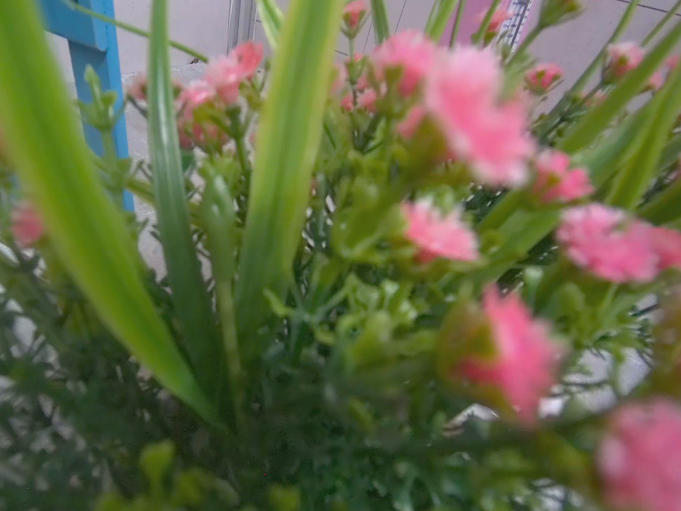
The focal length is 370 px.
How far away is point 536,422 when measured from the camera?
0.059 meters

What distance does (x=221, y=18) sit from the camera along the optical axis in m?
0.572

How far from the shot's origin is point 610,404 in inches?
2.37

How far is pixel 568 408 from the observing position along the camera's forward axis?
62 mm

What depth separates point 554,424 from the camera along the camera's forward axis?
2.32 inches
